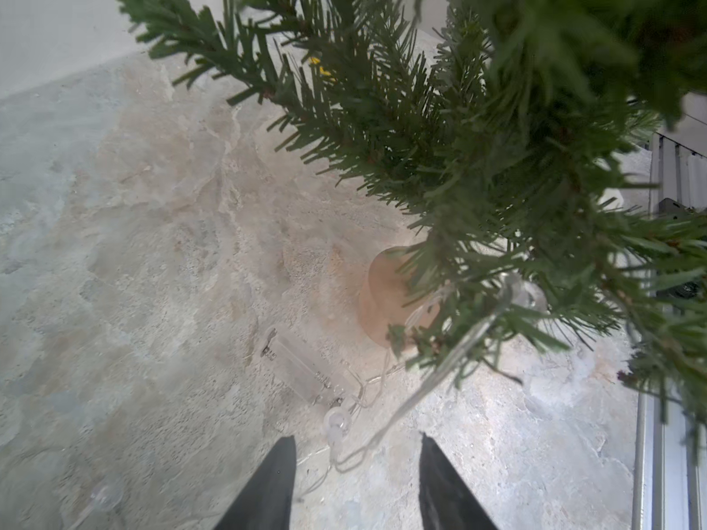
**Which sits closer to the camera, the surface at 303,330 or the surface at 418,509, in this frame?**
surface at 418,509

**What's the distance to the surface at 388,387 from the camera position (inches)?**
9.5

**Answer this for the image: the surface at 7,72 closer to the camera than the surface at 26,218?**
no

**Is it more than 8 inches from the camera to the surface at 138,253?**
yes

